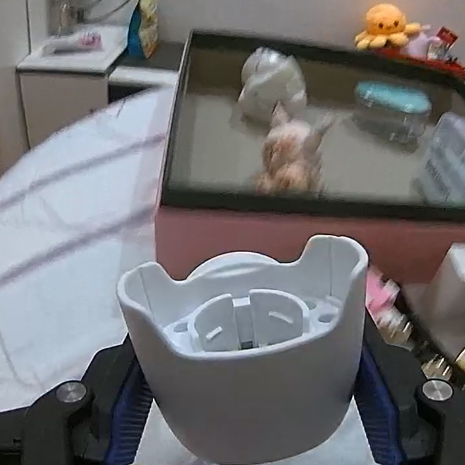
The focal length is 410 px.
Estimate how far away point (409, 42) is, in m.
1.17
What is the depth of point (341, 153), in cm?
32.0
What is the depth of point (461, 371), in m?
0.17
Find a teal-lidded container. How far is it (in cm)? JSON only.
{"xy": [393, 107], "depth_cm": 33.5}
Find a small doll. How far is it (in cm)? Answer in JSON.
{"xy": [293, 154], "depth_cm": 23.3}
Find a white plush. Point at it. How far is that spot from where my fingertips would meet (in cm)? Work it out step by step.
Where the fingertips would meet: at (247, 312), depth ≈ 13.1 cm
White plush: at (273, 81), depth ≈ 31.4 cm
Forward = object depth - fingertip depth = 31.4 - 13.1 = 18.3 cm
Right of the fingertips ≈ 2.0 cm
Down from the fingertips ≈ -13.3 cm
Total distance = sqrt(forward^2 + right^2 + down^2) = sqrt(18.3^2 + 2.0^2 + (-13.3)^2) = 22.7 cm
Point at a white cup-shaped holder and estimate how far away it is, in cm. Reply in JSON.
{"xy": [253, 355], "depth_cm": 7.2}
